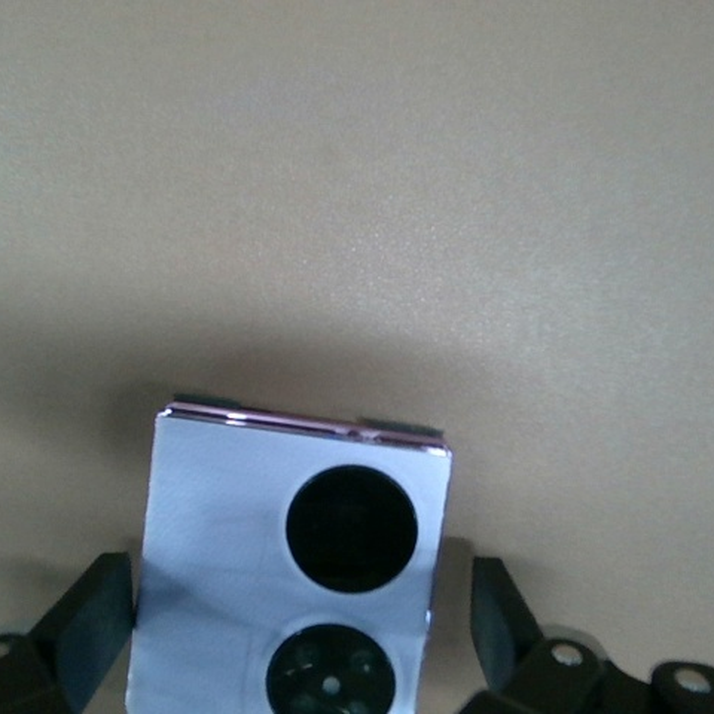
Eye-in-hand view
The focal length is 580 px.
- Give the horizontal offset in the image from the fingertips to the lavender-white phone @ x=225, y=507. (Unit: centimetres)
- Left by 1.9 cm.
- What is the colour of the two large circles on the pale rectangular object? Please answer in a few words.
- Black
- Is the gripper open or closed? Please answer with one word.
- Open
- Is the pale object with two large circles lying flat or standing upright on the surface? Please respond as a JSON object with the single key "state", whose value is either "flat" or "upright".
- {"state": "flat"}
